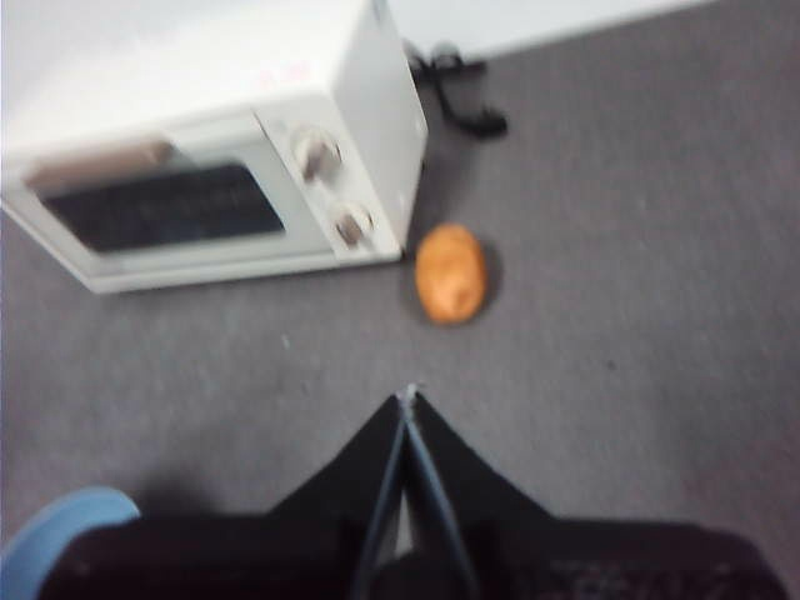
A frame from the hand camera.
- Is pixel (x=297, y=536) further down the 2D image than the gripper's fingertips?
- yes
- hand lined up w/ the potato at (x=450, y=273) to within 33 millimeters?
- no
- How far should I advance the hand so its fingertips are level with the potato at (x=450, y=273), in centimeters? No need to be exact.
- 31 centimeters
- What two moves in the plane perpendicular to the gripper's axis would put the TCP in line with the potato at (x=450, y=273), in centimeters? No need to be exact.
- right by 3 centimeters, down by 7 centimeters
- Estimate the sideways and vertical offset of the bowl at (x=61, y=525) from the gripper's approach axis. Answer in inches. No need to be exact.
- left by 10 inches, down by 9 inches
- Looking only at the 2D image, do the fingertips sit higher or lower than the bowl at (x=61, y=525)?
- higher
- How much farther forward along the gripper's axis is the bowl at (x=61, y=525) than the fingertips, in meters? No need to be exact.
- 0.21 meters
